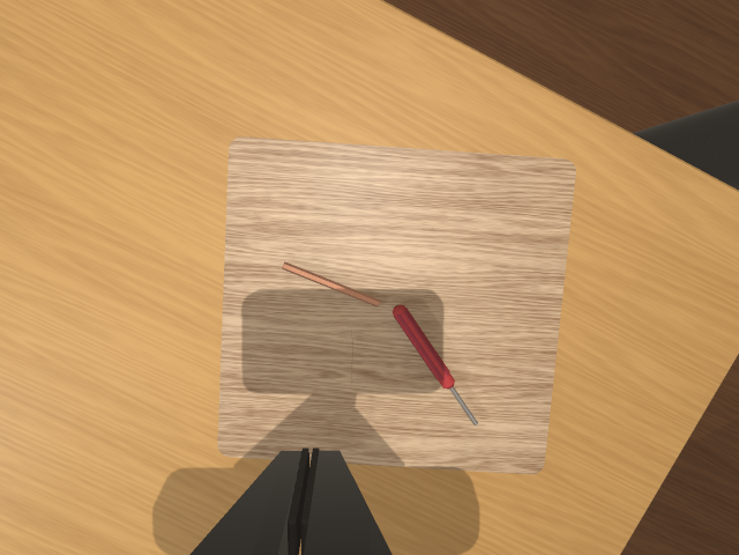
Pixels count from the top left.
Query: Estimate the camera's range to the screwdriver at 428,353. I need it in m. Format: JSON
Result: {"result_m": 0.394}
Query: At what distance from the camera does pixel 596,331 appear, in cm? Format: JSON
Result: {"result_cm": 40.7}
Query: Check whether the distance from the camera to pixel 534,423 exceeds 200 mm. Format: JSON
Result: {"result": true}
